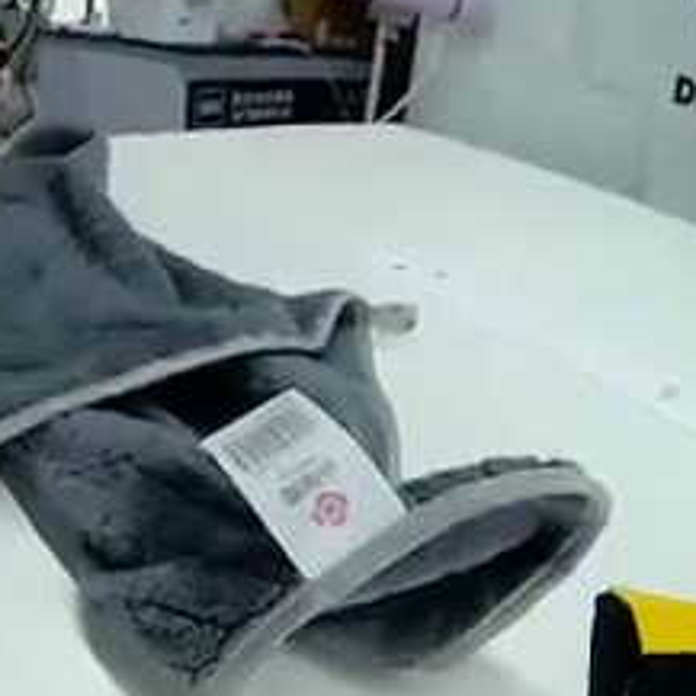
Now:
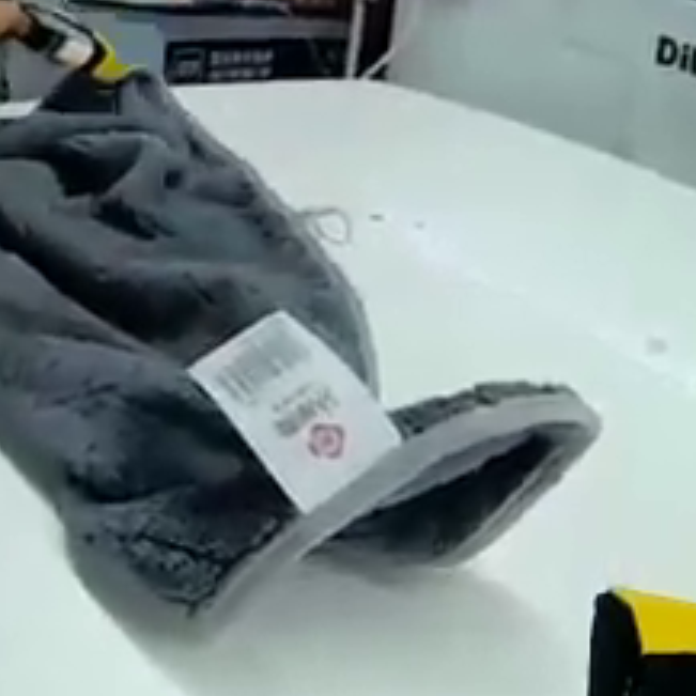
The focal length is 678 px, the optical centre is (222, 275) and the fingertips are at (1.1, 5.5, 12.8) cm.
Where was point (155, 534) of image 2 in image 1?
[161, 599]
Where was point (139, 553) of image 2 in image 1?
[145, 619]
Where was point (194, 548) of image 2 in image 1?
[198, 613]
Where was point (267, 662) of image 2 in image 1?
out of view
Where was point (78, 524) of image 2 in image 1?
[89, 591]
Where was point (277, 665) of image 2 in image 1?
out of view
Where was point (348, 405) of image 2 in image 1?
[352, 476]
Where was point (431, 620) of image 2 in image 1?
out of view
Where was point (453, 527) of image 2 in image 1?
[460, 616]
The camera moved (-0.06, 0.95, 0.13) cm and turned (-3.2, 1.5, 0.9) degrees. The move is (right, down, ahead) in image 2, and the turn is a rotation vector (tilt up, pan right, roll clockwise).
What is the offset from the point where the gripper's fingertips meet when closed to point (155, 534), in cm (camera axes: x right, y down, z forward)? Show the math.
Match in image 1: (161, 599)
Lens distortion: too large to triangulate
Depth: about 18.6 cm
Right of the camera: about -1.9 cm
Down from the camera: about 7.5 cm
From the fingertips = (right, down, depth) - fingertips = (-1.9, 7.5, 18.6) - (1.1, 5.5, 12.8) = (-3.0, 2.0, 5.8) cm
Between the fingers? no
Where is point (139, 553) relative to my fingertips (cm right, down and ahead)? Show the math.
Match in image 1: (145, 619)
Lens distortion: too large to triangulate
Depth: about 18.6 cm
Right of the camera: about -2.4 cm
Down from the camera: about 8.2 cm
From the fingertips = (right, down, depth) - fingertips = (-2.4, 8.2, 18.6) - (1.1, 5.5, 12.8) = (-3.5, 2.7, 5.8) cm
Between the fingers? no
